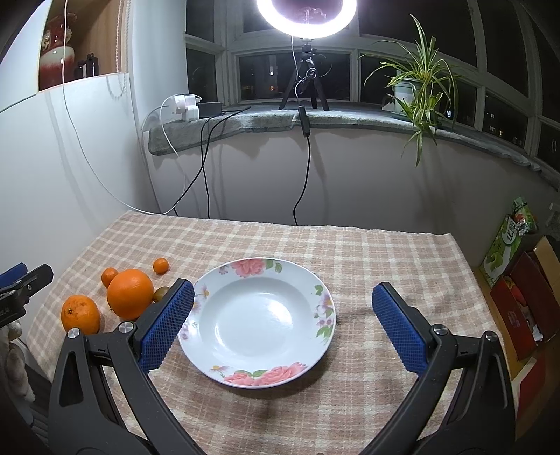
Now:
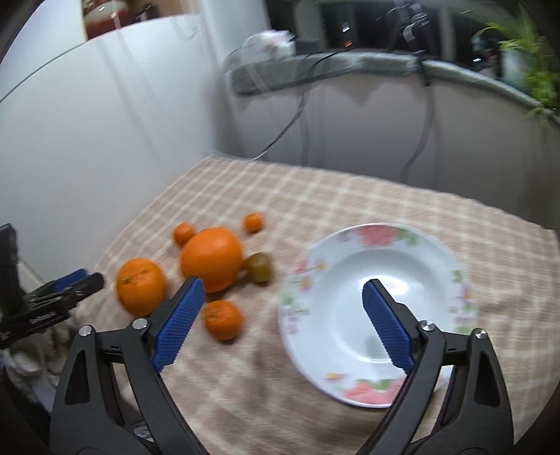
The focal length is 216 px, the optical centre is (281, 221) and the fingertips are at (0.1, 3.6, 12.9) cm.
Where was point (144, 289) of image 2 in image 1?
[83, 318]
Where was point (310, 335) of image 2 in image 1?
[198, 341]
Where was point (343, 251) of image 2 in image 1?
[224, 281]
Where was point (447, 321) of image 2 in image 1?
[312, 325]
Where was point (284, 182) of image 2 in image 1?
[186, 232]
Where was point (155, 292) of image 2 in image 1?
[91, 322]
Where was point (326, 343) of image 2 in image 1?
[210, 346]
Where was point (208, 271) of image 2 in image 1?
[127, 300]
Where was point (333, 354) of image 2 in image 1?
[216, 354]
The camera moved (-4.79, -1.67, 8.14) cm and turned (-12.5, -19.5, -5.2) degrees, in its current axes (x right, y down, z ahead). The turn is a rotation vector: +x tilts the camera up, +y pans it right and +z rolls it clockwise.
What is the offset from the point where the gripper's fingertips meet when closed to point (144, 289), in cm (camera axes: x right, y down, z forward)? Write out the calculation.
Same point in image 1: (83, 318)
Lens distortion: too large to triangulate
Estimated depth ≈ 19.7 cm
Right of the camera ≈ -15.3 cm
Down from the camera ≈ 7.7 cm
Offset = (right, down, depth) - fingertips = (-15.3, 7.7, 19.7) - (0.1, 3.6, 12.9) = (-15.4, 4.1, 6.8) cm
Is that point where the fingertips would close? no
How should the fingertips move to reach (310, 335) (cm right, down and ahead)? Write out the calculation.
Same point in image 1: (198, 341)
Lens distortion: too large to triangulate
Estimated depth ≈ 16.1 cm
Right of the camera ≈ 2.5 cm
Down from the camera ≈ 9.6 cm
Offset = (right, down, depth) - fingertips = (2.5, 9.6, 16.1) - (0.1, 3.6, 12.9) = (2.4, 6.0, 3.2) cm
Is that point where the fingertips would close? no
